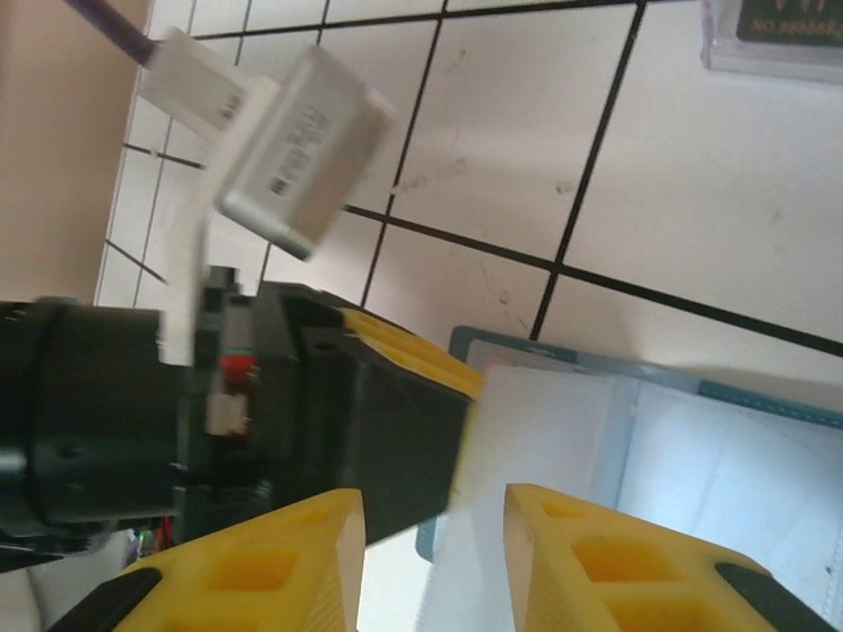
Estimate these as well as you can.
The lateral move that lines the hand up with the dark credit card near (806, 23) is 103 mm to the right.
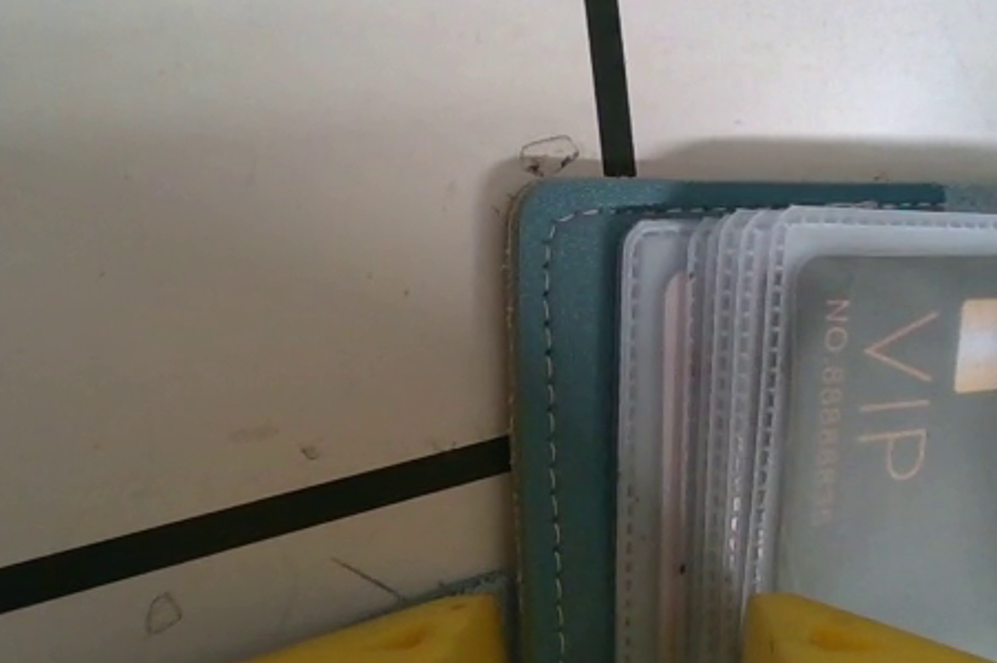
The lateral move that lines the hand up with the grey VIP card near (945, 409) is 38 mm to the right.
